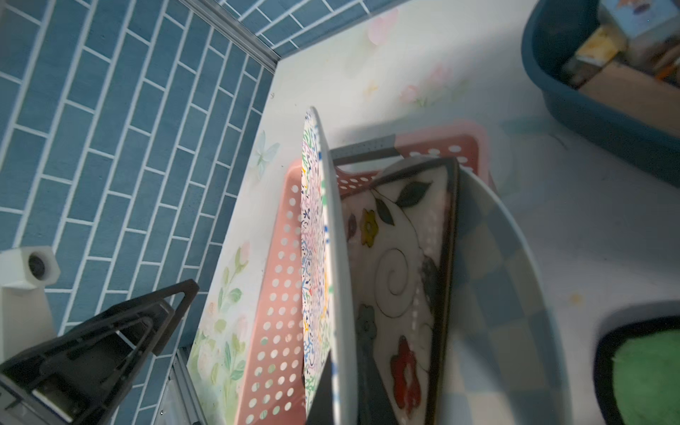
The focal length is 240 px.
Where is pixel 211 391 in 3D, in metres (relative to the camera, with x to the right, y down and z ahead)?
(-0.258, 0.311, 0.465)

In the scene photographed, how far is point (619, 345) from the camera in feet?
0.465

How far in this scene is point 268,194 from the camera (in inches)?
18.71

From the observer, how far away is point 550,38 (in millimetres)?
162

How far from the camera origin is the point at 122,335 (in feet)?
0.565

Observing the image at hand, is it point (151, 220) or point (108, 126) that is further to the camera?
point (151, 220)

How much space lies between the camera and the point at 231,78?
1.804ft

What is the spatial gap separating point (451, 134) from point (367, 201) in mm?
83

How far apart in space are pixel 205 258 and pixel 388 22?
607 millimetres

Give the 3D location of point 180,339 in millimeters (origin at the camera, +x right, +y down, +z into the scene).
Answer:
(-412, 280, 600)

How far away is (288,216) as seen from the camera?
287 mm

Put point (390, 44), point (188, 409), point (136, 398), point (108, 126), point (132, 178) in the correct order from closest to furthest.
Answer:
1. point (390, 44)
2. point (108, 126)
3. point (132, 178)
4. point (188, 409)
5. point (136, 398)

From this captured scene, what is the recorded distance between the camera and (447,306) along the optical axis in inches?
5.20

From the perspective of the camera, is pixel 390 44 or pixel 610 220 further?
pixel 390 44

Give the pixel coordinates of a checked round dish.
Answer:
(497, 294)

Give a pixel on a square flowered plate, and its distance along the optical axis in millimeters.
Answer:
(401,258), 165 millimeters

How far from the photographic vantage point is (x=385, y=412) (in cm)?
5.9

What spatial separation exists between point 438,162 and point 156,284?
653mm

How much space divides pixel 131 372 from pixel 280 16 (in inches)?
22.42
